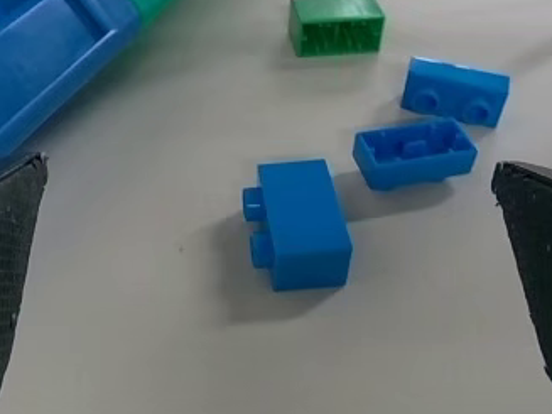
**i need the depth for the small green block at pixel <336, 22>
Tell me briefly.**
About 24.9 cm from the camera.

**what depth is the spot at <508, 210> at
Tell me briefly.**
Estimated at 10.4 cm.

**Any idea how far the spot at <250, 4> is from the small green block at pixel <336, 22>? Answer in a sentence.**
It comes to 4.6 cm.

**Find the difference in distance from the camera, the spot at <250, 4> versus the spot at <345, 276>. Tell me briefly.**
Around 9.8 cm, I think.

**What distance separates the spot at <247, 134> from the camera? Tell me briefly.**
Estimated at 21.9 cm.

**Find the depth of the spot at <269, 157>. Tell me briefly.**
About 21.2 cm from the camera.

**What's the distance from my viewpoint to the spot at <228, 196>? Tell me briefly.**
Close to 20.0 cm.

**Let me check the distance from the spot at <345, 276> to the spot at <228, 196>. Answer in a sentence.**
It's about 4.4 cm.

